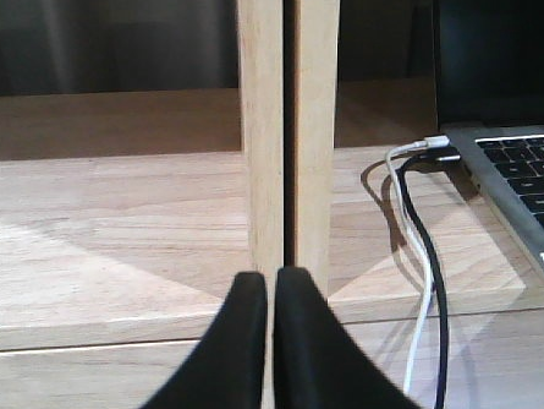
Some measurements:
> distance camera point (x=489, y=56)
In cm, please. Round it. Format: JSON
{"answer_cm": 47}
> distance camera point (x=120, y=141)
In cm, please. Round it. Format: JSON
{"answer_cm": 49}
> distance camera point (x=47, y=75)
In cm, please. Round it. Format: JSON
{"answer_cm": 65}
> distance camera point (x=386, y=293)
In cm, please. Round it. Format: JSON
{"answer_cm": 34}
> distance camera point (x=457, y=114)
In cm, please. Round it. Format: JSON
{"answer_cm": 48}
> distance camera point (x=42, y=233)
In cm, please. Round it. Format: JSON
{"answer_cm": 39}
